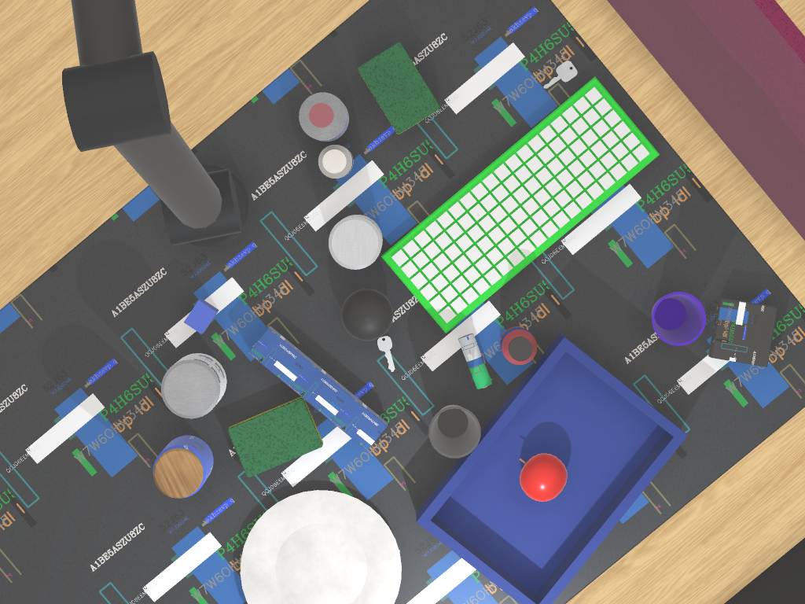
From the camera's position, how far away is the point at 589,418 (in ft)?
9.46

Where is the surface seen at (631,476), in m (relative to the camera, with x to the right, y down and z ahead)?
(0.296, 0.226, 2.876)

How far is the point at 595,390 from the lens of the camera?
288.2 cm

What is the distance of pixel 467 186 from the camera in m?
2.86

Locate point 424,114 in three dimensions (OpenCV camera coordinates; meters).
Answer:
(0.028, -0.239, 2.834)

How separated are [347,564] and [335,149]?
0.54 m

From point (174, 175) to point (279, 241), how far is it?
0.51m

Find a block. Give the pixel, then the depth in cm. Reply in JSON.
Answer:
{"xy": [201, 316], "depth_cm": 283.9}

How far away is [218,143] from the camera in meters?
2.87

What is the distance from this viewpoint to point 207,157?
2.87 meters

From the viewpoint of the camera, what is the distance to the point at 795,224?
3.61 metres

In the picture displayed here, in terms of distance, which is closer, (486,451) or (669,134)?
(486,451)

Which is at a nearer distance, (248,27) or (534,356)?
(534,356)

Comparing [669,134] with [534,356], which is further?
[669,134]

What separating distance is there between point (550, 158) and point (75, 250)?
623 mm

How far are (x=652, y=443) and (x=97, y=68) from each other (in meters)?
1.08

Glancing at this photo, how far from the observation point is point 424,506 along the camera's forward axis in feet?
9.39

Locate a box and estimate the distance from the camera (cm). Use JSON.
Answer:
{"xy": [743, 332], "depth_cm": 285.1}

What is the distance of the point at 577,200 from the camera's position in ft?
9.36
